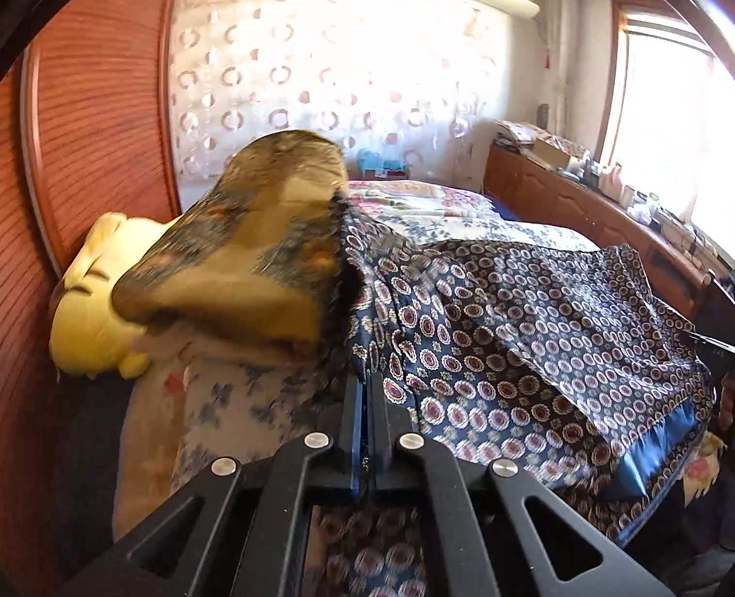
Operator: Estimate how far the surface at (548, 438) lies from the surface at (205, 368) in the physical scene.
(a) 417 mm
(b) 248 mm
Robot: b
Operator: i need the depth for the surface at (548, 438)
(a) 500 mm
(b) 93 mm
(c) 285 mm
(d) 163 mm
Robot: d
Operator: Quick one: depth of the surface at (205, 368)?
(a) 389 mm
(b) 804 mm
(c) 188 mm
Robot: c
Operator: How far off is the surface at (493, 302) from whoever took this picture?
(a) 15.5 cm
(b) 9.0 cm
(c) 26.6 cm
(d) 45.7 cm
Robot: c
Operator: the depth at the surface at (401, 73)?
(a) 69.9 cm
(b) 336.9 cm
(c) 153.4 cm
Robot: c
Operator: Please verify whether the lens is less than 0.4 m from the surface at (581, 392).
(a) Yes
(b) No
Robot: a
